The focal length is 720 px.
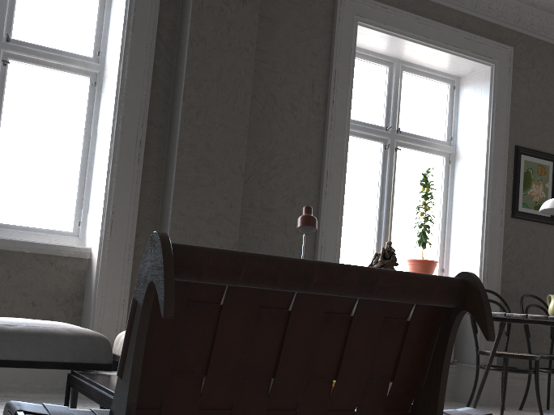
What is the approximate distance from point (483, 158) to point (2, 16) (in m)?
3.78

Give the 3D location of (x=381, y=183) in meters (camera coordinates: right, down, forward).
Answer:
(0.86, -0.20, 5.88)

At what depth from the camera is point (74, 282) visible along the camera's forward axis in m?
4.44

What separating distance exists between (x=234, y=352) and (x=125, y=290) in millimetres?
3504

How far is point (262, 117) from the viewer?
494 cm

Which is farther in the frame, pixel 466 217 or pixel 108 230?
pixel 466 217

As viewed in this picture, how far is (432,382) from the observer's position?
3.61 ft

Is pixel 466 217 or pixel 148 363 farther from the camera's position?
pixel 466 217

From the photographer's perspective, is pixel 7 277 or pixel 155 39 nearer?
pixel 7 277

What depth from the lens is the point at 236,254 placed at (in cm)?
89

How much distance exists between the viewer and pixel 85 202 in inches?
184

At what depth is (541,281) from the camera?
612cm

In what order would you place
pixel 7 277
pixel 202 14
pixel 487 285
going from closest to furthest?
pixel 7 277
pixel 202 14
pixel 487 285

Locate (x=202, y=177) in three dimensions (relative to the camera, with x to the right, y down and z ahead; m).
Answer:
(-0.46, -0.19, 4.47)

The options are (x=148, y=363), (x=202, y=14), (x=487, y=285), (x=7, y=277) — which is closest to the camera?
(x=148, y=363)

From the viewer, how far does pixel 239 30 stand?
4680mm

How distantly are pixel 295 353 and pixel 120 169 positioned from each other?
3560 millimetres

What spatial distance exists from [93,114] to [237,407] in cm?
404

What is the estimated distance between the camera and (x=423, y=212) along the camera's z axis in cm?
585

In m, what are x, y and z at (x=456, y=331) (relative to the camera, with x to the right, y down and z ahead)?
(0.27, 0.19, 1.08)

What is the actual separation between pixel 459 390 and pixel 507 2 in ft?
10.5

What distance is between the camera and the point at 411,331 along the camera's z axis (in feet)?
3.58

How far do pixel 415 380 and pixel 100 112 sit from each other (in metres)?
3.99
